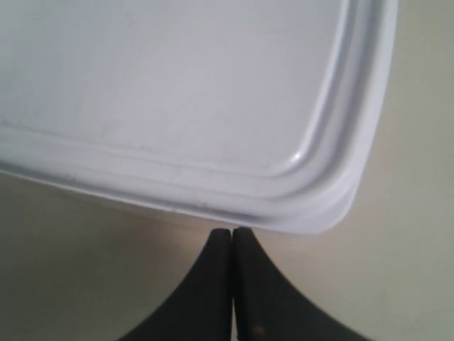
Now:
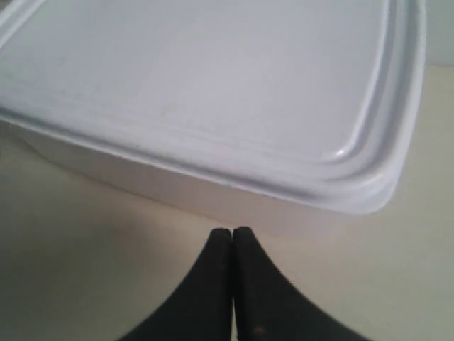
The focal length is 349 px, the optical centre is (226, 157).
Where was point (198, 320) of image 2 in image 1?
on the gripper
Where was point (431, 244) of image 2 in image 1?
out of view
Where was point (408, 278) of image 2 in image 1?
out of view
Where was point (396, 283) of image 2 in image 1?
out of view
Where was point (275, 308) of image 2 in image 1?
on the gripper
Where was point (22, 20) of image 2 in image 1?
out of view
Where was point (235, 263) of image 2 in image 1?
on the gripper
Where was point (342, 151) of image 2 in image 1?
moved
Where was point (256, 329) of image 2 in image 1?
on the gripper
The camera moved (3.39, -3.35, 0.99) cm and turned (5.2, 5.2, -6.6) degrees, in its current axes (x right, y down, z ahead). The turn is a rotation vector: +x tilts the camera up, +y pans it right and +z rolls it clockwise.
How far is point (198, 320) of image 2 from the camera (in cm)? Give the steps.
Match in image 1: it moves with the camera, so can't triangulate
Depth ≈ 6.7 cm
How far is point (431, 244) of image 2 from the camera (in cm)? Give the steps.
Match in image 1: out of view, so can't triangulate
Depth ≈ 15.5 cm
